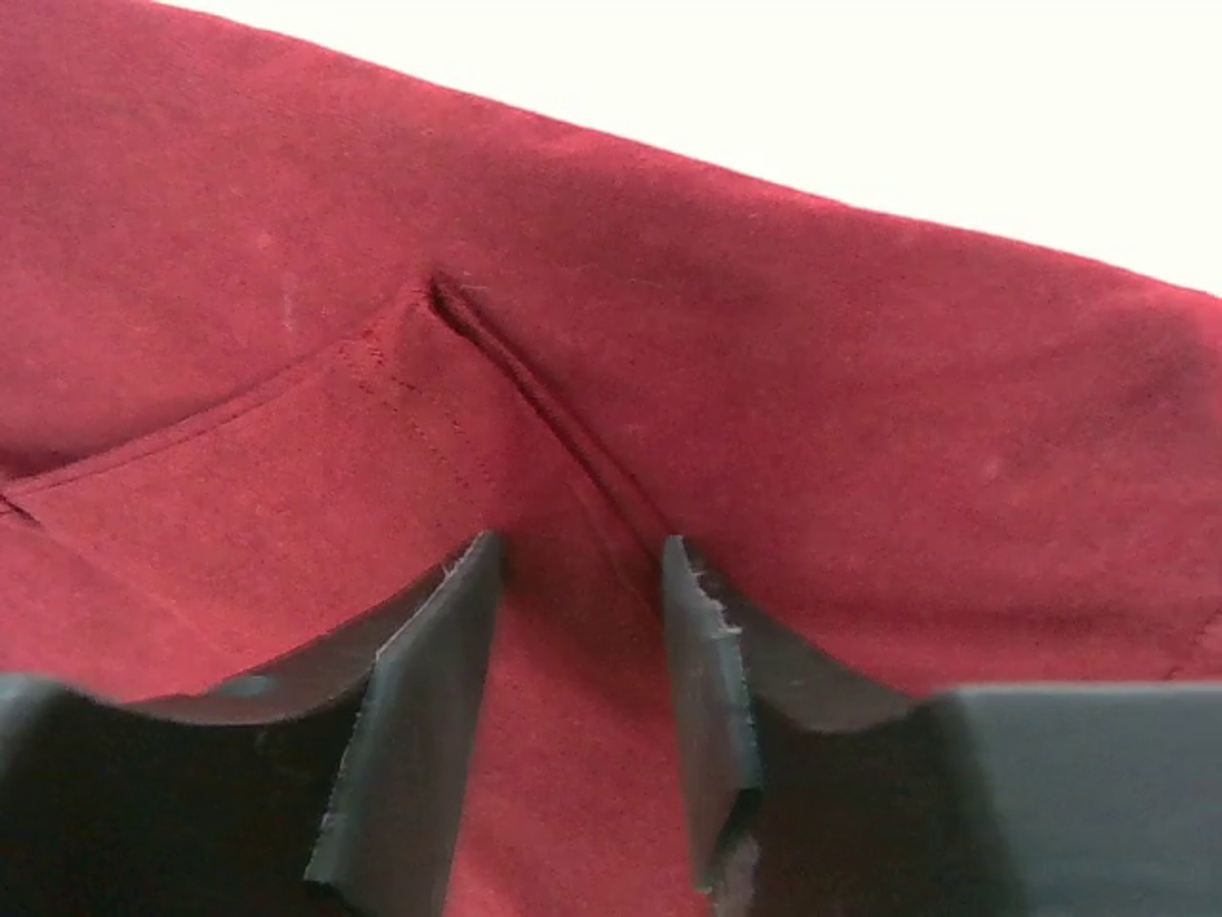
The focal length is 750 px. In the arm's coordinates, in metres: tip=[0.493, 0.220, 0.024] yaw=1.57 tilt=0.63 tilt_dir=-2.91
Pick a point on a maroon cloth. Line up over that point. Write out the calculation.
Maroon cloth: pixel (340, 314)
Spot straight below the gripper: (581, 550)
Error right in the image ≈ -0.049 m
Error up in the image ≈ 0.046 m
Image right, in the arm's axes = (cos(yaw), sin(yaw)) = (cos(1.57), sin(1.57)) = (0.001, 1.000)
Image up, in the arm's axes = (-sin(yaw), cos(yaw)) = (-1.000, 0.001)
Move = error right × image right + error up × image up = -0.049 × (0.001, 1.000) + 0.046 × (-1.000, 0.001) = (-0.046, -0.049) m
New position = tip + move = (0.493, 0.220) + (-0.046, -0.049) = (0.447, 0.171) m
Distance to move = √((-0.046)² + (-0.049)²) = 0.067 m
Lined up to begin with (within 0.02 m)? 0.067 ≥ 0.02, so no
